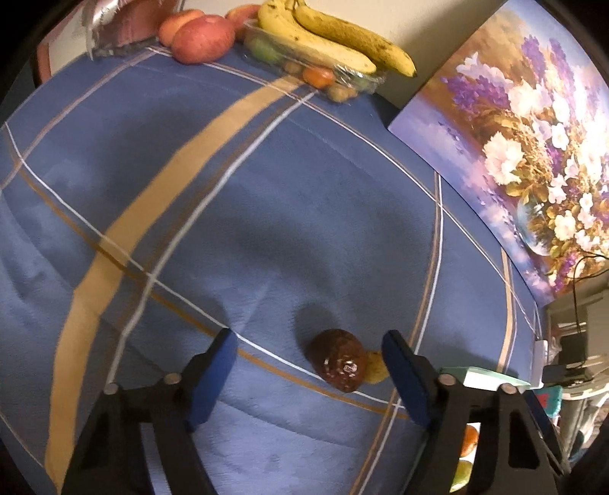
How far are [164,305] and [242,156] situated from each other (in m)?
0.119

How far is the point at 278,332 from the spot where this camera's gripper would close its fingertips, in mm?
19

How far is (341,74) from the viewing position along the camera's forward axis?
0.196 m

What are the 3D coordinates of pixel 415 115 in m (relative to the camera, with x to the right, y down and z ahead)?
(0.134, -0.190, 0.224)

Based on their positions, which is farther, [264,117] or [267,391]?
[264,117]

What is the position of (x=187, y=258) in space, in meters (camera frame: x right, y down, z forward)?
(-0.072, -0.006, 0.126)

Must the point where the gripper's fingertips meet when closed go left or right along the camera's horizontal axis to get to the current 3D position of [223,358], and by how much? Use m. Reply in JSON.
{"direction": "left", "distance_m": 0.036}

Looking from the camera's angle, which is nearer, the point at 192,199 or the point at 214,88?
the point at 192,199

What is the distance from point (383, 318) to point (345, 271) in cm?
4.7

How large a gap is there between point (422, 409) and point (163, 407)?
0.086 metres

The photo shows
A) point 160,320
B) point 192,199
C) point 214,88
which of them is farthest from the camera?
point 214,88

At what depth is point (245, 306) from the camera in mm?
134

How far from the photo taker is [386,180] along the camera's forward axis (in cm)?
21.3

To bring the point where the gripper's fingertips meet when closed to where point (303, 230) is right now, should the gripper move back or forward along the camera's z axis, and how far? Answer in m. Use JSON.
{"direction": "forward", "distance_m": 0.031}

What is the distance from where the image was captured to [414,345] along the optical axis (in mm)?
175

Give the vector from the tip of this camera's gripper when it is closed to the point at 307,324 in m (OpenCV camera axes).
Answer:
(0.000, 0.001, 0.015)

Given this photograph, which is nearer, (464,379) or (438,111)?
(464,379)

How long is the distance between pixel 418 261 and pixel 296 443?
7.08 inches

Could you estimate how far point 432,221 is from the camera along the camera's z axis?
0.741ft

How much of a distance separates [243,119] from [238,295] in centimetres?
15.0

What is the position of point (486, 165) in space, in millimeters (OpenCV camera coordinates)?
(247, -142, 230)

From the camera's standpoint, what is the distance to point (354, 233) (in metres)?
0.178

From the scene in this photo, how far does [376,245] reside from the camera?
0.602ft

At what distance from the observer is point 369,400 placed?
148 mm

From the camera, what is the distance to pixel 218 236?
0.137 m

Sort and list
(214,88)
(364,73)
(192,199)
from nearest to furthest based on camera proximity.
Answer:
(192,199), (214,88), (364,73)
